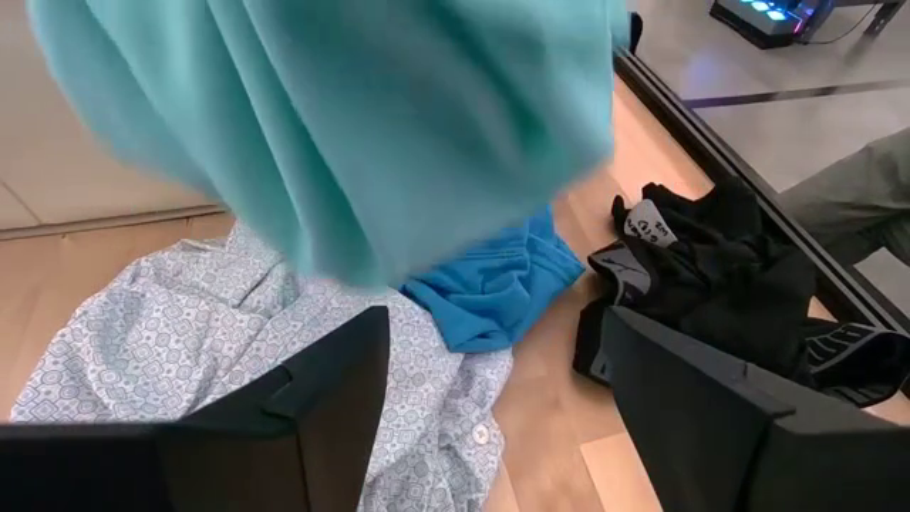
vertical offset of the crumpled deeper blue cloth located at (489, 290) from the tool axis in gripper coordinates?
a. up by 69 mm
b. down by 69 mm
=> b.
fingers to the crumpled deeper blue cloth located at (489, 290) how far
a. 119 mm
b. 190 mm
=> b.
